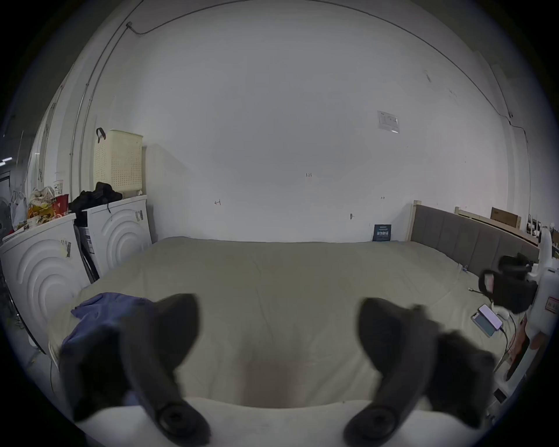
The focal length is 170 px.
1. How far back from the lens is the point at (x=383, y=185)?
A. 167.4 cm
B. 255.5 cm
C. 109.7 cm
C
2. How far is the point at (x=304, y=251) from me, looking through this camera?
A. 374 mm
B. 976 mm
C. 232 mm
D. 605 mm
B
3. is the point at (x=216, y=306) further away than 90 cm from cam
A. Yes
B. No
B
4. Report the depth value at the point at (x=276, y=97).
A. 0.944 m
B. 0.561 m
A
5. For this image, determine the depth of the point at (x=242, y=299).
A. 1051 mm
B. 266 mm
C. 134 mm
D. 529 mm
D
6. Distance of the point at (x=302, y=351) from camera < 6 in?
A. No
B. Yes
A
